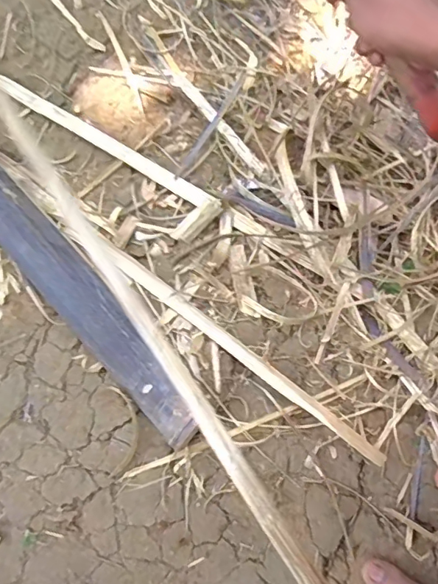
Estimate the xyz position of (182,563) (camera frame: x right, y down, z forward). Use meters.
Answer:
(-0.039, 0.291, 0.507)

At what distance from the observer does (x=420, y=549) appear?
0.495 metres

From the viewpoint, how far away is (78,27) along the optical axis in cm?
75.3

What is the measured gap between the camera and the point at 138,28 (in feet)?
2.408

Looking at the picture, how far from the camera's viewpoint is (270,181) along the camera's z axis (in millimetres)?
602

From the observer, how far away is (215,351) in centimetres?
56.1

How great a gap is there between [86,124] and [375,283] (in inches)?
16.48

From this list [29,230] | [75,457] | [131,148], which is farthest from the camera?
[131,148]

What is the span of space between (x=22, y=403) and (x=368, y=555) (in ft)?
1.377

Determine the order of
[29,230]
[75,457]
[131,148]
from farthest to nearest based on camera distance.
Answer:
[131,148] → [29,230] → [75,457]

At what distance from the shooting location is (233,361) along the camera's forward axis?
56.3 centimetres

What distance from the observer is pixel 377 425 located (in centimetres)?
53.9

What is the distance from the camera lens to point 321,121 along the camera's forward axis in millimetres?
645

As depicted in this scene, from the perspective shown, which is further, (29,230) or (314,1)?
(314,1)

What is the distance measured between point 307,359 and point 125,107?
1.359ft

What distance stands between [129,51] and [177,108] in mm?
116

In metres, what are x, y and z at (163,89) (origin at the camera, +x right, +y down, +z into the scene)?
(-0.073, -0.270, 0.698)

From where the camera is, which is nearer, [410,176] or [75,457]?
[75,457]

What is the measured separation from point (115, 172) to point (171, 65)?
0.179 metres

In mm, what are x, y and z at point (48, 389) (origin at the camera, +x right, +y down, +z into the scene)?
(-194, 112, 567)

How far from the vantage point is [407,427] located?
538 millimetres

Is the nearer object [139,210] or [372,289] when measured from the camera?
[372,289]

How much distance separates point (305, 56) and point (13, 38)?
40.9cm
